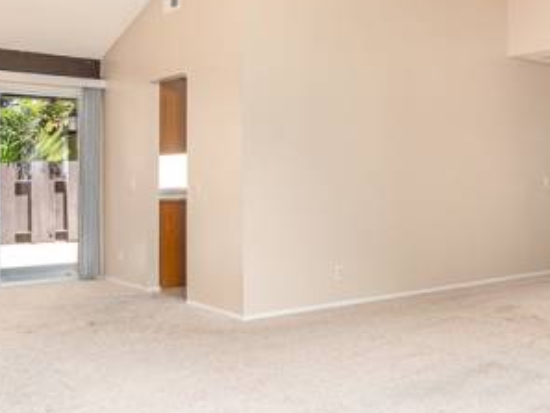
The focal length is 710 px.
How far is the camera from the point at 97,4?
6.87m

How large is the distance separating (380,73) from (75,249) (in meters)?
4.25

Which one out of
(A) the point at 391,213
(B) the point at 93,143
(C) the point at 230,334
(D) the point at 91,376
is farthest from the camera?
(B) the point at 93,143

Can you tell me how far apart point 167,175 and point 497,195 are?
3.31m

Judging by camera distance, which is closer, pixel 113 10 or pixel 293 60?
pixel 293 60

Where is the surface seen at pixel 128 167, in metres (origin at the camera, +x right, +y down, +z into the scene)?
(-1.47, -0.41, 7.51)

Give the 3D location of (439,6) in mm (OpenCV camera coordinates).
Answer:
(1574, -1904, 6516)

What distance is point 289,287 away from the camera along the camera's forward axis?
18.6 feet

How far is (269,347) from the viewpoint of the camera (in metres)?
4.63

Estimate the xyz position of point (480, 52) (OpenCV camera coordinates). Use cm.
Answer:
(207, -155, 686)

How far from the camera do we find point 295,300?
571 cm

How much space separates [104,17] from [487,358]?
197 inches

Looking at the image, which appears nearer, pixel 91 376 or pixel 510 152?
pixel 91 376

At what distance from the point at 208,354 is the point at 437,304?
7.38ft

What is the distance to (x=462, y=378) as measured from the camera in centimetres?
378

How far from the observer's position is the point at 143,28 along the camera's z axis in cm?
704

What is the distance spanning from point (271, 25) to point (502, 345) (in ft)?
9.65

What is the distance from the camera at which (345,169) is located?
5.90m

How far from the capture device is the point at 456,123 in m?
6.66

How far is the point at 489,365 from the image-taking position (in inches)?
157

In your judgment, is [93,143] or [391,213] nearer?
[391,213]

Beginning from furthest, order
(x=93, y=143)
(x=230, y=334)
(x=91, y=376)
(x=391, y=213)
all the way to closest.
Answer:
(x=93, y=143)
(x=391, y=213)
(x=230, y=334)
(x=91, y=376)

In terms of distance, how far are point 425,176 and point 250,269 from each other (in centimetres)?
196
